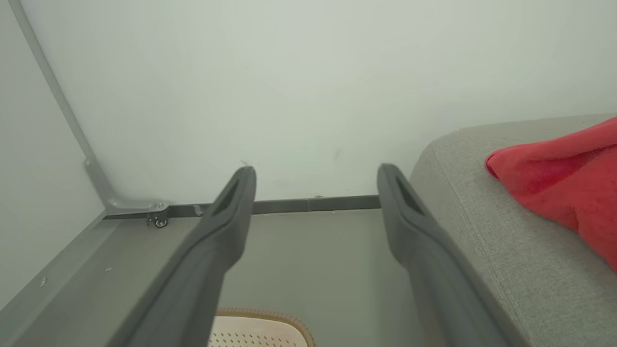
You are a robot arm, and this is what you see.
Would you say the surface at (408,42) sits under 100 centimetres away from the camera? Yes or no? yes
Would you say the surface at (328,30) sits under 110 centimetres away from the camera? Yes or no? yes
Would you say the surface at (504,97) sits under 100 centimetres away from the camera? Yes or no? yes
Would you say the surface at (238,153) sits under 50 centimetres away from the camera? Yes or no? no
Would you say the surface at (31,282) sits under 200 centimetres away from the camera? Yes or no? yes
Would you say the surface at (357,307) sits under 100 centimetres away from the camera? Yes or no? yes
